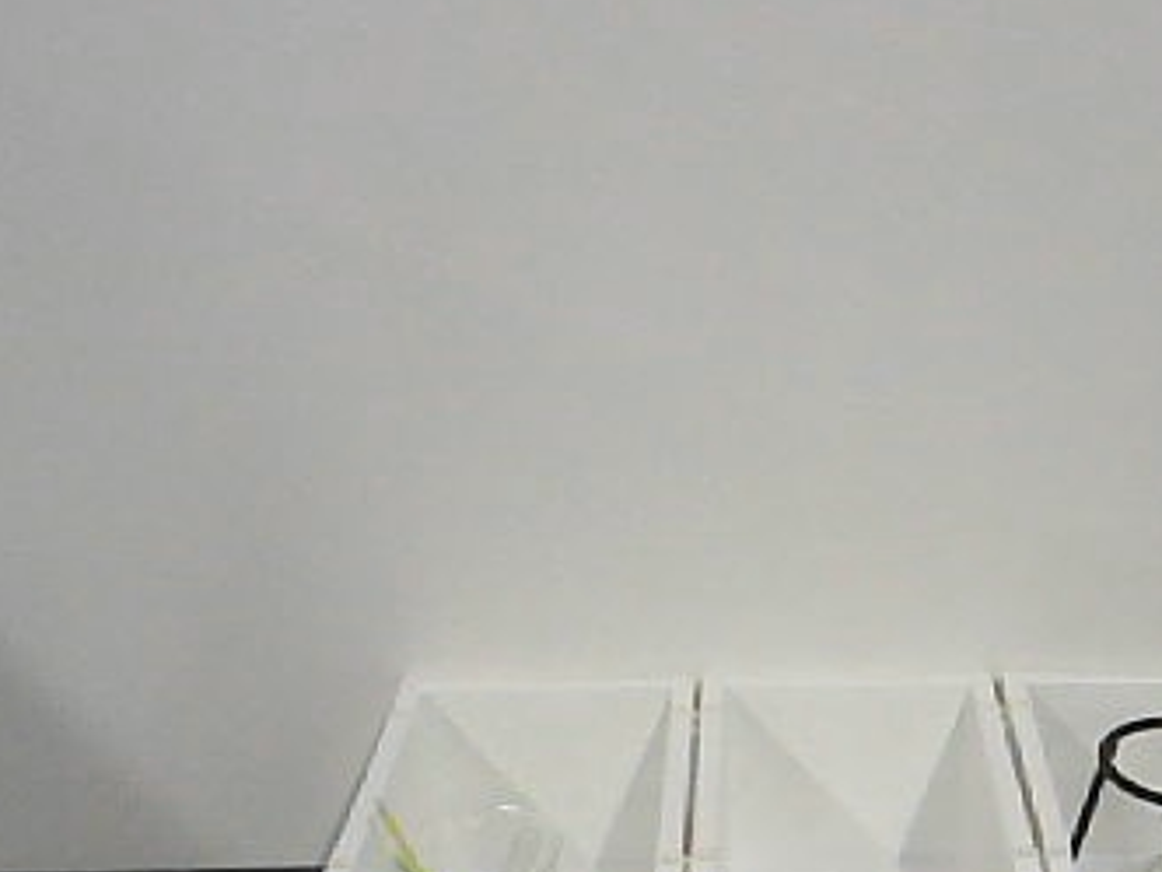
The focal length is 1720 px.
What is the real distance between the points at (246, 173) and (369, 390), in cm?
11.3
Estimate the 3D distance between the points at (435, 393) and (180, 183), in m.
0.150
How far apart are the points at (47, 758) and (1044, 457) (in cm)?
55.3
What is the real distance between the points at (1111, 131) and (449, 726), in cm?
44.5
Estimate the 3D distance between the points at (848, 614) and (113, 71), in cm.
43.2
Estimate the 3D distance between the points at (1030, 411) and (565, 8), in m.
0.290
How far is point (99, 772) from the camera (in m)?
0.930
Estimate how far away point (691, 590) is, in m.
0.896
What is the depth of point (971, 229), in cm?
82.2
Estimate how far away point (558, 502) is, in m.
0.871
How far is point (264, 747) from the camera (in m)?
0.919
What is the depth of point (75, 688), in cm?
91.0
